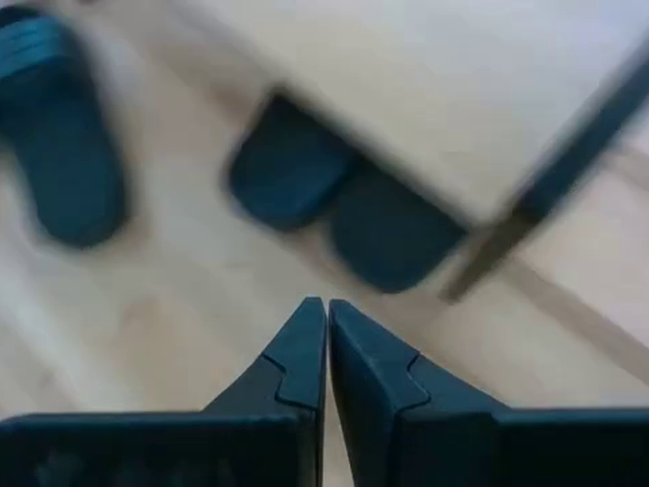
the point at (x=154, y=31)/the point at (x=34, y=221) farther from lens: point at (x=154, y=31)
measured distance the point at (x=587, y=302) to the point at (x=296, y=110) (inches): 8.6
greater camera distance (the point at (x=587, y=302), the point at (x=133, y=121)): point at (x=133, y=121)
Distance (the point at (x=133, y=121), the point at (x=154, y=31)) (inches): 3.4
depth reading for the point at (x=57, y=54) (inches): 12.4
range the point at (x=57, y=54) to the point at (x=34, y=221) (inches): 5.0
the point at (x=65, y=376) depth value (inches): 12.0
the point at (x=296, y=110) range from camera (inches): 11.8
